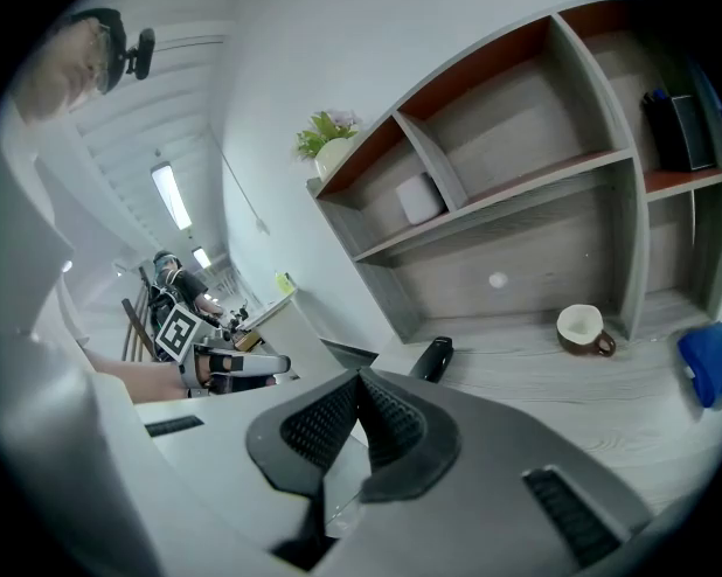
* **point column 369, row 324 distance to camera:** 106.7cm
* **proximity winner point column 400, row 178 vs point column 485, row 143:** Point column 485, row 143
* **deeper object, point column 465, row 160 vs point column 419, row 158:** Point column 419, row 158
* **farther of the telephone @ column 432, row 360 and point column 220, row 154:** Point column 220, row 154
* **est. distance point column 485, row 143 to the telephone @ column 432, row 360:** 49.6cm
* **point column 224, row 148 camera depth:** 103.6cm
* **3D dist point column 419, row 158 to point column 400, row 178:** 7.6cm
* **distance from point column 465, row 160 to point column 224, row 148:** 181.0cm
